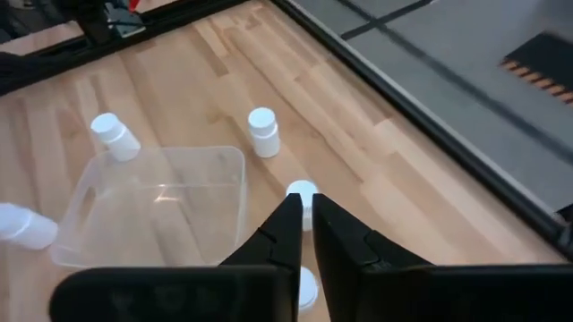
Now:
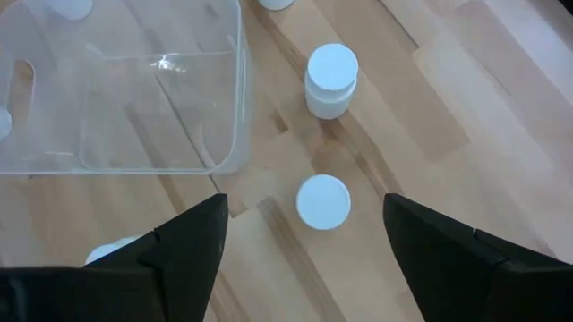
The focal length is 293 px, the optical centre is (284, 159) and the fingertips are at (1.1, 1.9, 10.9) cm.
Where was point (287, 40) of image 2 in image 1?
[274, 177]
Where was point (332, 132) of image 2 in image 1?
[306, 241]
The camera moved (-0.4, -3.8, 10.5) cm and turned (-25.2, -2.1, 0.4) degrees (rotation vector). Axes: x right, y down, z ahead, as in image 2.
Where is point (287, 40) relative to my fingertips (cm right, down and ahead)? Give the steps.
In image 1: (274, 177)
Lens distortion: small
Without the rotation = (274, 177) rotated by (25.2, 2.1, -0.4) degrees = (284, 43)
Disparity in x = 284 − 287 = -3 px, too small to triangulate
Depth by eye ≈ 29.8 cm
Right of the camera = (x − centre x) × depth / focal length = (287 − 284) × 29.8 / 293 = 0.3 cm
Down from the camera = (y − centre y) × depth / focal length = (40 − 159) × 29.8 / 293 = -12.1 cm
Offset = (right, down, depth) − fingertips = (0.3, -12.1, 29.8) − (1.1, 1.9, 10.9) = (-0.8, -14.0, 18.9) cm
Is that point where the fingertips would close? no
